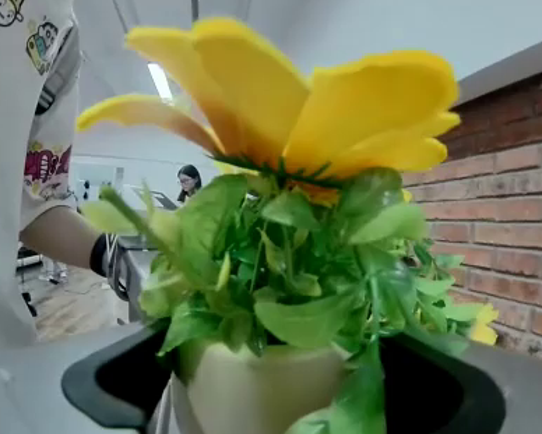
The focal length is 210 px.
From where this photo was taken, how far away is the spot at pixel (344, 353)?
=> The spot at pixel (344, 353) sits about 7.7 cm away.
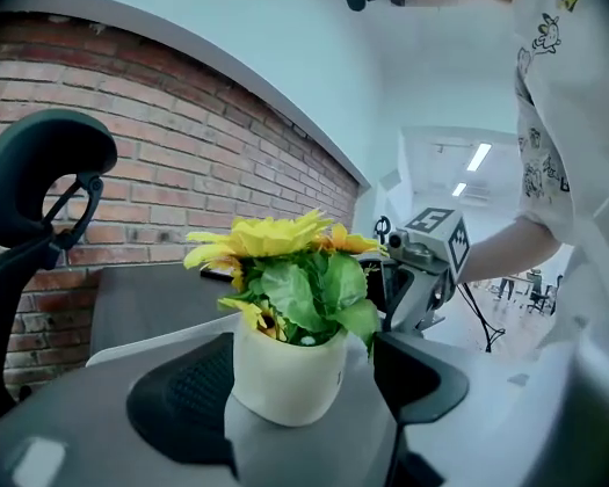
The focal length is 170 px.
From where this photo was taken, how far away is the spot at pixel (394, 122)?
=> The spot at pixel (394, 122) sits about 138.0 cm away.
